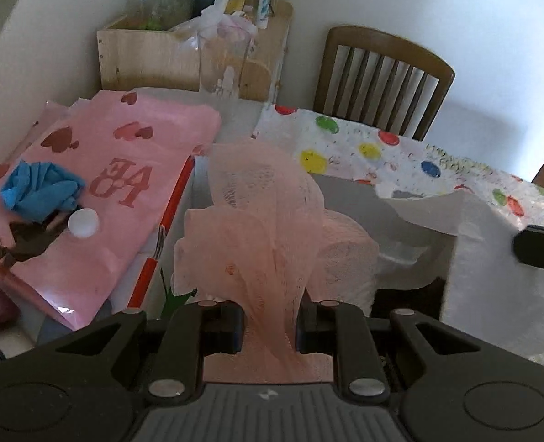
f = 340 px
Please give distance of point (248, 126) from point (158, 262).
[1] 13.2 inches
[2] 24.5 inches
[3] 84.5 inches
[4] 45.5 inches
1
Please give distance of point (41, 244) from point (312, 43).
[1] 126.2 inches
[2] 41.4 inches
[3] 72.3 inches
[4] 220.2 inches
2
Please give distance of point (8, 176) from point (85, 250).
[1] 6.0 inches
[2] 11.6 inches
1
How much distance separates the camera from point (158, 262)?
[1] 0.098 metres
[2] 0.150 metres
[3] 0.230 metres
3
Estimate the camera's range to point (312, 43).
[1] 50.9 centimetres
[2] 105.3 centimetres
2
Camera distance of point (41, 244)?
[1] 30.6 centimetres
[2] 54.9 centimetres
1
